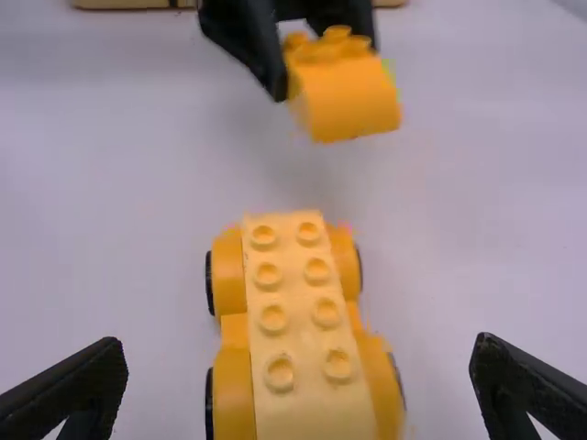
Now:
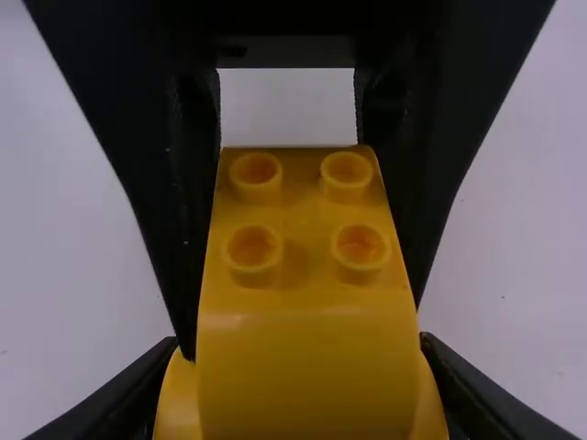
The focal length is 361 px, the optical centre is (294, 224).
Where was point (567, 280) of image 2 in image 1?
[461, 278]
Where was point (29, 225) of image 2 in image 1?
[40, 271]
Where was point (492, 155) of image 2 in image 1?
[409, 185]
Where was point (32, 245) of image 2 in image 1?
[45, 287]
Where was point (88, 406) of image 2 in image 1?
on the gripper
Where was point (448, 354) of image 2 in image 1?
on the gripper
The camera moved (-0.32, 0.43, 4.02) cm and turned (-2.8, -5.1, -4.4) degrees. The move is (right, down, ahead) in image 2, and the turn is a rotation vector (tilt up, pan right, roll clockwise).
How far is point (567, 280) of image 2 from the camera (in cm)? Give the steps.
In image 1: (461, 278)
Lens distortion: small
With the camera's turn undone = (461, 278) rotated by (2.8, 5.1, 4.4) degrees = (496, 277)
Shift in x = 496 - 567 = -71 px
Pixels from centre = 496 - 294 = 202 px
Depth = (focal length × move right - pixels from centre × move ahead) / shift = (361 × (-0.32) - 202 × 4.02) / (-71) = (-115.52 - 812.04) / (-71) = -927.56 / (-71) = 13.1 cm
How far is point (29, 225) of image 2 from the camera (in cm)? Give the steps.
In image 1: (40, 271)
Lens distortion: small
With the camera's turn undone = (40, 271) rotated by (2.8, 5.1, 4.4) degrees = (84, 234)
Shift in x = 84 - 29 = 55 px
Pixels from centre = 84 - 294 = -210 px
Depth = (focal length × move right - pixels from centre × move ahead) / shift = (361 × (-0.32) - (-210) × 4.02) / 55 = (-115.52 - (-844.2)) / 55 = 728.68 / 55 = 13.2 cm
